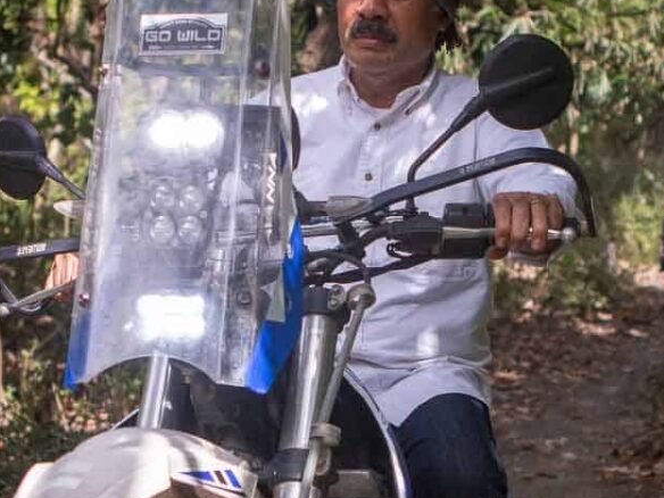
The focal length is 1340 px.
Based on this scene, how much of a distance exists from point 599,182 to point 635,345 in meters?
7.40

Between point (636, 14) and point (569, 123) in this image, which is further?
point (569, 123)

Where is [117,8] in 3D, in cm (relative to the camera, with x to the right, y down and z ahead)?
(-38, -43, 240)

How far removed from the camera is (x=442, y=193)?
131 inches

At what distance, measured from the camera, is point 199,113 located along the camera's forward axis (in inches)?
88.5

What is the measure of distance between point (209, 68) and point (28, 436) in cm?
420

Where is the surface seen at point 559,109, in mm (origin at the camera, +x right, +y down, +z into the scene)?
(417, -255, 2442)

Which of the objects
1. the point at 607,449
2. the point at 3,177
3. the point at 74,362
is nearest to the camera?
the point at 74,362

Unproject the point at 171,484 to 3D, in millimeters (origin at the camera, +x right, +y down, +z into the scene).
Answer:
(-231, 340, 1943)

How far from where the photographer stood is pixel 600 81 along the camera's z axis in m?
10.5

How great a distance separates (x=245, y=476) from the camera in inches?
81.7

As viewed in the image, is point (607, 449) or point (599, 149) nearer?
point (607, 449)

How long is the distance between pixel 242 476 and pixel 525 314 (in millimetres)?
10093

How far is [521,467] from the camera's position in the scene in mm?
7764

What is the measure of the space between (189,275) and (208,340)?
0.37ft

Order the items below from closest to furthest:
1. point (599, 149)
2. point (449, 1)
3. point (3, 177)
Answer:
point (3, 177) → point (449, 1) → point (599, 149)

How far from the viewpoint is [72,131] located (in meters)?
7.77

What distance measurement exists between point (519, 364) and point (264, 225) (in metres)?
8.39

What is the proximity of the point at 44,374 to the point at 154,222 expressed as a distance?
19.1ft

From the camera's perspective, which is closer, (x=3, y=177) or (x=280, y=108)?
(x=280, y=108)

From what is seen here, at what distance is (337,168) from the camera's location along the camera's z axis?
138 inches

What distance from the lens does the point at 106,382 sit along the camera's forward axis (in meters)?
7.30

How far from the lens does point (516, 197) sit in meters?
2.57
